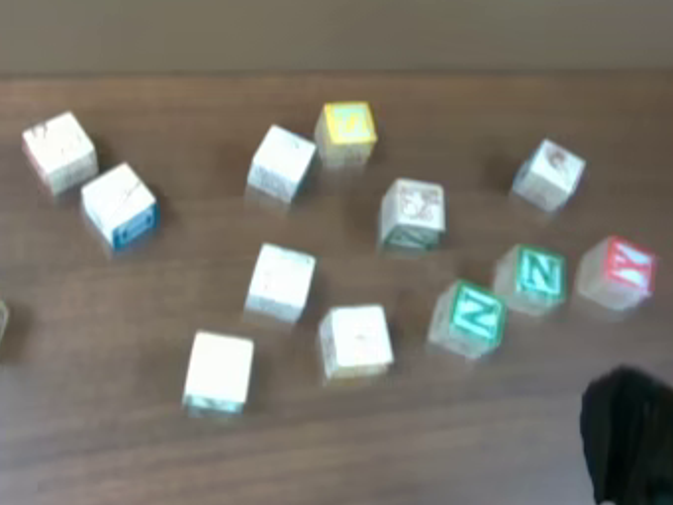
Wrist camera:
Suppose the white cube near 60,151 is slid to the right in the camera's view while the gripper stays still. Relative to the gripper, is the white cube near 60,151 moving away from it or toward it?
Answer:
toward it
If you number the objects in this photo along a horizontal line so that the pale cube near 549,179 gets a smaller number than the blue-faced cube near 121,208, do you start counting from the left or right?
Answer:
right
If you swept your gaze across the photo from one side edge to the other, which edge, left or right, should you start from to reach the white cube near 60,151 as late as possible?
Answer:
right
